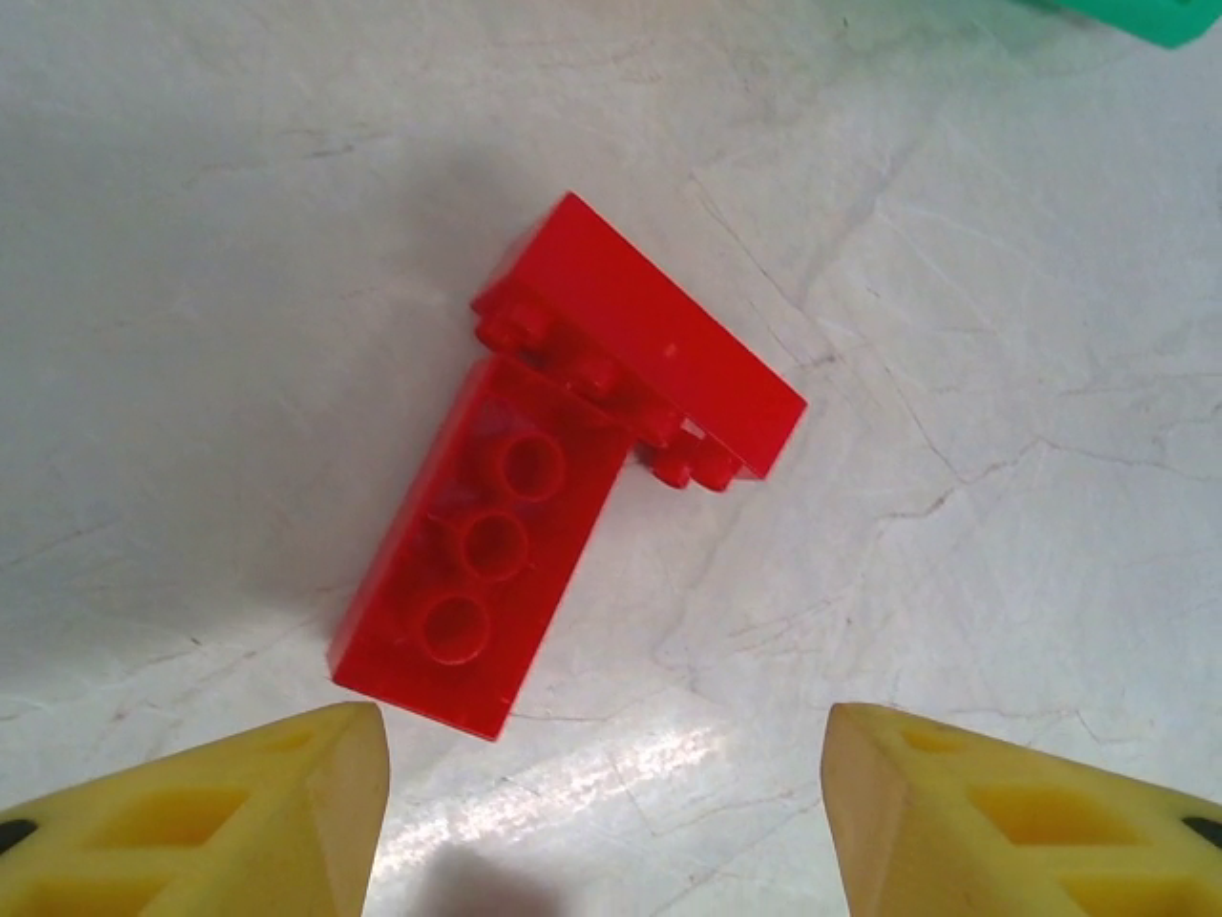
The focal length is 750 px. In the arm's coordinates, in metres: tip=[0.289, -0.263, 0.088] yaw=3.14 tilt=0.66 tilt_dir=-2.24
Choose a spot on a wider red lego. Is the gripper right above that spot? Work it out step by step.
Wider red lego: pixel (440, 639)
Spot straight below the gripper: (492, 669)
Gap right in the image ≈ -0.010 m
Gap up in the image ≈ 0.006 m
Image right, in the arm's axes = (cos(yaw), sin(yaw)) = (cos(3.14), sin(3.14)) = (-1.000, 0.002)
Image up, in the arm's axes = (-sin(yaw), cos(yaw)) = (-0.002, -1.000)
Move = gap right × image right + gap up × image up = -0.010 × (-1.000, 0.002) + 0.006 × (-0.002, -1.000) = (0.010, -0.006) m
Target = tip + move = (0.289, -0.263) + (0.010, -0.006) = (0.299, -0.269) m
Distance to move = √(0.010² + (-0.006)²) = 0.012 m
Lined up (within 0.02 m)? 0.012 < 0.02, so yes
